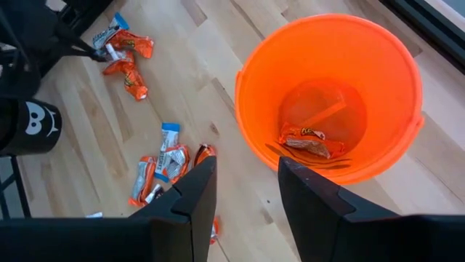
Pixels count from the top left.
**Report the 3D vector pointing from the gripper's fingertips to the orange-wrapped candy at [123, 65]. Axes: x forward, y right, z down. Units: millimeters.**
(316, -204, -134)

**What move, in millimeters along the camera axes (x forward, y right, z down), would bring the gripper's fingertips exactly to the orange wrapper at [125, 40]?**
(314, -201, -180)

